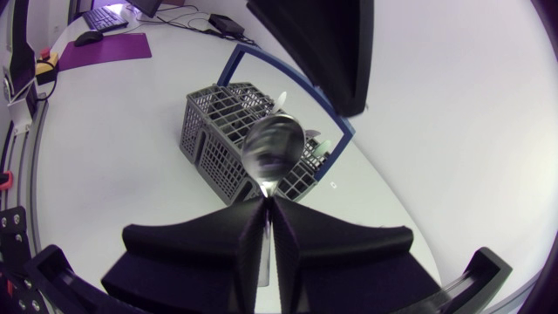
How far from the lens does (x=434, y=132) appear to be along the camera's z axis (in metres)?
0.465

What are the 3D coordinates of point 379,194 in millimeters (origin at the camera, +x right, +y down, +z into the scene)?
(337, 149, 538)

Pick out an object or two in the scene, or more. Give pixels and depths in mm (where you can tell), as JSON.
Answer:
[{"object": "spoon", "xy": [275, 149]}, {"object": "basket", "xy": [228, 135], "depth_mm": 258}]

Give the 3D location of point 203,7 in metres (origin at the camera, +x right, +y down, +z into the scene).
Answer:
(-0.559, -1.157, 1.278)

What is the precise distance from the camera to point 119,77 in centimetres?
38.3

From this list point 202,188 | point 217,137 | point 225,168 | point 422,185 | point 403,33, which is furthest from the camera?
point 422,185

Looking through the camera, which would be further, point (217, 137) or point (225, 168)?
point (225, 168)

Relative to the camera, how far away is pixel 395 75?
52.4 centimetres

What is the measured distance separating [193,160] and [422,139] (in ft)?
2.117

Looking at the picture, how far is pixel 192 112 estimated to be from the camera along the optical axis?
0.274 m

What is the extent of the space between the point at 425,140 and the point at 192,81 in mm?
734

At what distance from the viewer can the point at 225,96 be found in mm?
306

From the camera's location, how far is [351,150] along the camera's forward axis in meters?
0.636

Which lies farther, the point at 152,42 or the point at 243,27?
the point at 243,27

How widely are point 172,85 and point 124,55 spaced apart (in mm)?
239

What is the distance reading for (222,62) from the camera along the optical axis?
0.658m

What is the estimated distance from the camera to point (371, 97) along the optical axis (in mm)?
605

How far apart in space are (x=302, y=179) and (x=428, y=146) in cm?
51.7
